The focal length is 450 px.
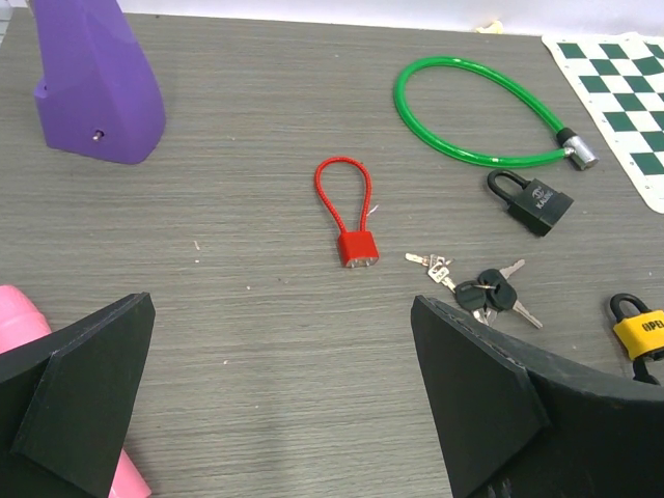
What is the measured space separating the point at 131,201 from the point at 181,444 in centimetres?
23.9

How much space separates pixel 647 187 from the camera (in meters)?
0.587

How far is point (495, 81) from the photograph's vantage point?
2.104ft

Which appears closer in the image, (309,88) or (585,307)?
(585,307)

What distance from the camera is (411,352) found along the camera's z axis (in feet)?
1.360

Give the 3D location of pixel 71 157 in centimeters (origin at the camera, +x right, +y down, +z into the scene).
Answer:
(-27.6, -9.7, 44.8)

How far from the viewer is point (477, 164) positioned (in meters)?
0.550

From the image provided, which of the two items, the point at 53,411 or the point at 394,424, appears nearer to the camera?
the point at 53,411

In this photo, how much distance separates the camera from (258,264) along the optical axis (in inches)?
16.90

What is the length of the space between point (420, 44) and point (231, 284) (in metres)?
0.465

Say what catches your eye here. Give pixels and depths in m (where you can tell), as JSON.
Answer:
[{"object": "green cable lock", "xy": [472, 109]}, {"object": "red cable lock", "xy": [351, 213]}, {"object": "black padlock", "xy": [534, 202], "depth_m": 0.503}]

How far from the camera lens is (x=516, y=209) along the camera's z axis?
50.7 cm

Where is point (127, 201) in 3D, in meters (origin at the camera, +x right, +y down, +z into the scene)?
(-0.207, -0.048, 0.435)

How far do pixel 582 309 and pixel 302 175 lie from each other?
0.319 m

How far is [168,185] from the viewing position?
17.86 inches

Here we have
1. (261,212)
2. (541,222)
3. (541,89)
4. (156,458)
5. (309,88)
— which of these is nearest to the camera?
(156,458)

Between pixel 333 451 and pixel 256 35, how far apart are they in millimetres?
525

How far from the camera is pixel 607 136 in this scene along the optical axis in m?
0.623
